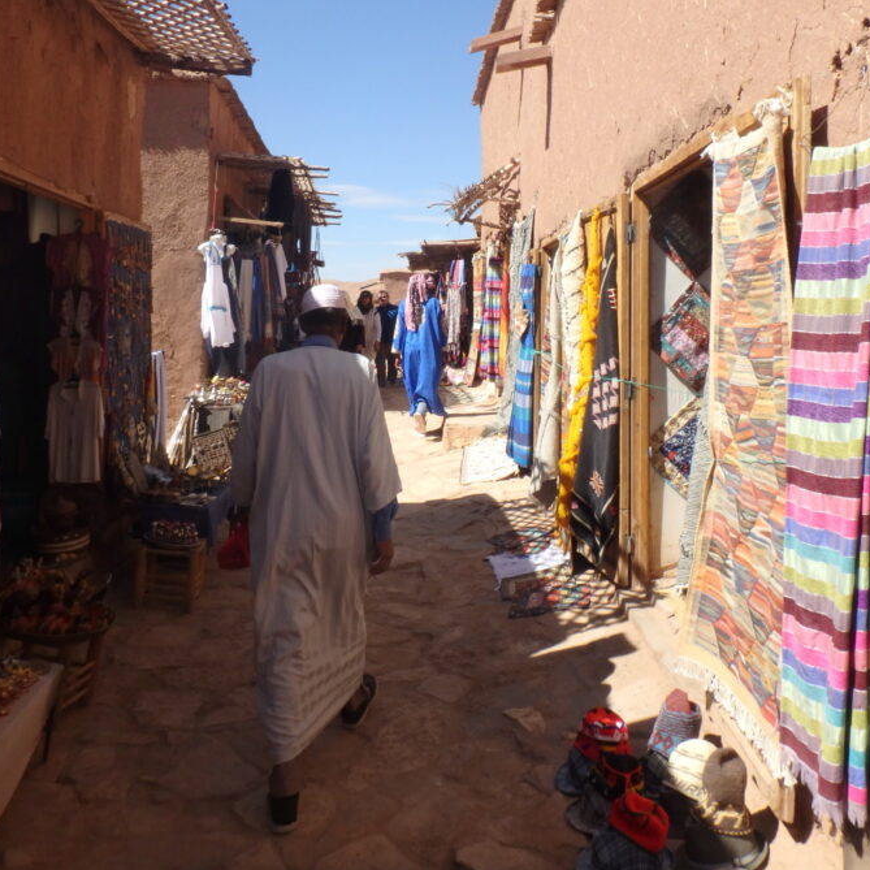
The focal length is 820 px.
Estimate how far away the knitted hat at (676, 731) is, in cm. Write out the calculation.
Opposite edges: (698, 706), (647, 762)
Real span ≈ 28.1 cm
Span in pixels = sqrt((698 - 647)^2 + (762 - 706)^2) = 76 px
Depth = focal length * real span / span in pixels = 820 * 28.1 / 76 = 303.2 cm
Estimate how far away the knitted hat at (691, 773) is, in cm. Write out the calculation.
Opposite edges: (701, 737), (688, 798)
Real span ≈ 20.5 cm
Span in pixels = sqrt((701 - 688)^2 + (798 - 737)^2) = 62 px
Depth = focal length * real span / span in pixels = 820 * 20.5 / 62 = 271.1 cm
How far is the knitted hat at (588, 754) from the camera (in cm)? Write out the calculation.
Opposite edges: (610, 708), (569, 797)
Real span ≈ 33.4 cm
Span in pixels = sqrt((610 - 569)^2 + (797 - 708)^2) = 98 px
Depth = focal length * real span / span in pixels = 820 * 33.4 / 98 = 279.5 cm
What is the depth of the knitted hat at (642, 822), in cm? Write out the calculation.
Opposite edges: (611, 804), (667, 841)
Real span ≈ 19.9 cm
Span in pixels = sqrt((667 - 611)^2 + (841 - 804)^2) = 67 px
Depth = focal length * real span / span in pixels = 820 * 19.9 / 67 = 243.6 cm
